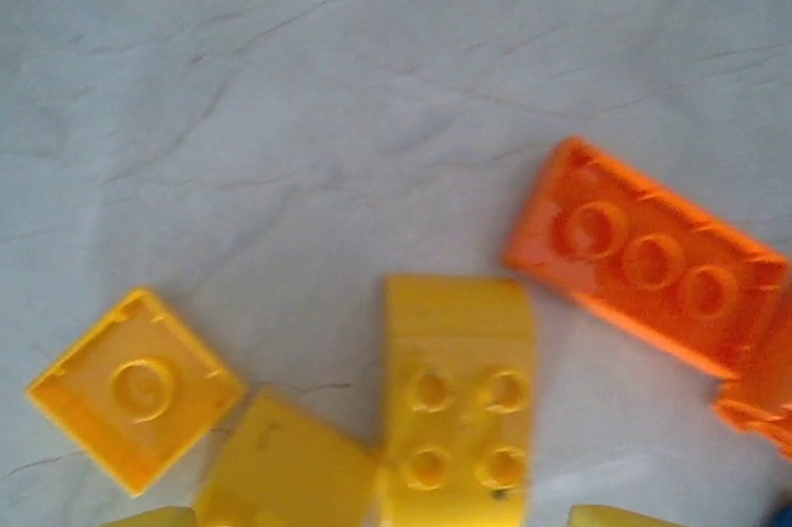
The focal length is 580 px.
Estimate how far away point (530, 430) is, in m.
0.123
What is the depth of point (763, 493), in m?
0.154
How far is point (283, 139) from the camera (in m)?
0.133
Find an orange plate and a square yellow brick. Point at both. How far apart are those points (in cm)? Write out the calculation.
Orange plate: at (602, 234), depth ~ 13.3 cm
Square yellow brick: at (139, 389), depth ~ 12.0 cm
Gap in the image plane ~ 10.7 cm
Depth gap = 13.3 - 12.0 = 1.3 cm
Distance = sqrt(gap in the image plane**2 + depth gap**2) = sqrt(10.7**2 + 1.3**2) = 10.8 cm
